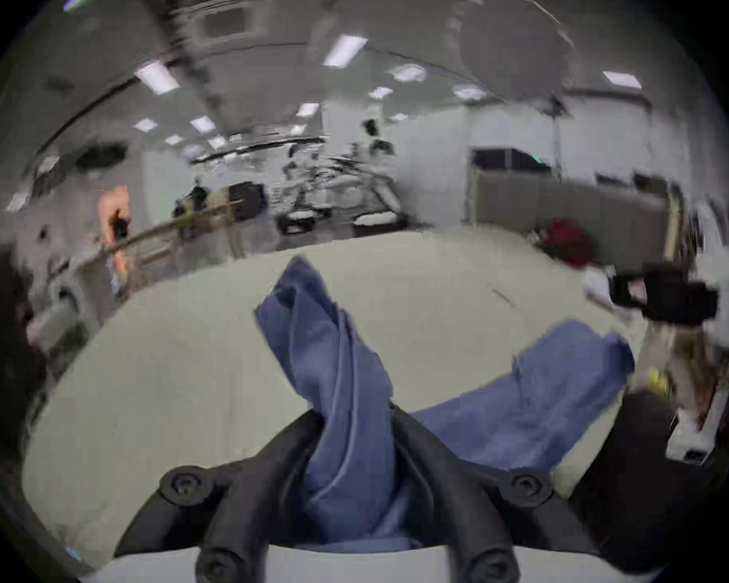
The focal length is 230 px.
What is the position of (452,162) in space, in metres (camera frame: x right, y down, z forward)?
(1.146, -1.661, 2.488)

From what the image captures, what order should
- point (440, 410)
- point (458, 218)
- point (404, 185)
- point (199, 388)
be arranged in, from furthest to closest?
1. point (404, 185)
2. point (458, 218)
3. point (199, 388)
4. point (440, 410)

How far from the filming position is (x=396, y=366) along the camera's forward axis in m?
0.328

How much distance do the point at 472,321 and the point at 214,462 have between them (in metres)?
0.479

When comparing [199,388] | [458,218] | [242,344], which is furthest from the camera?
[458,218]

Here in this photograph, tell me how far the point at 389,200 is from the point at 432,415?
8.800 ft

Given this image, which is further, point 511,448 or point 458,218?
point 458,218

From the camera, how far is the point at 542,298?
46.1 centimetres

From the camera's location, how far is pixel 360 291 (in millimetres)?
573

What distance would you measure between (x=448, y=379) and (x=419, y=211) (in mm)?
3381

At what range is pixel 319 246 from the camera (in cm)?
104.1

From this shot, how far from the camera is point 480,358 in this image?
31.9 cm

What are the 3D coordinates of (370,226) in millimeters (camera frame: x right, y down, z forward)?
(68, -736, 2513)

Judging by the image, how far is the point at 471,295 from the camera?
0.508 meters

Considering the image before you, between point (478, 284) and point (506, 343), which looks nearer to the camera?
point (506, 343)

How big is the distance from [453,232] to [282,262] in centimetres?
85.2

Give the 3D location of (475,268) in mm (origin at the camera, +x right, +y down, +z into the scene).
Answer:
(350, -74, 660)

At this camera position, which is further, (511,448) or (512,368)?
(512,368)

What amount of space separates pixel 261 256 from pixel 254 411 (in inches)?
34.26

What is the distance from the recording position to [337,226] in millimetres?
3854

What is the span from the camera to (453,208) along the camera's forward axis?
2754 mm

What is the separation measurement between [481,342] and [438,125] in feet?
10.459

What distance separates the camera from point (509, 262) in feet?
2.255
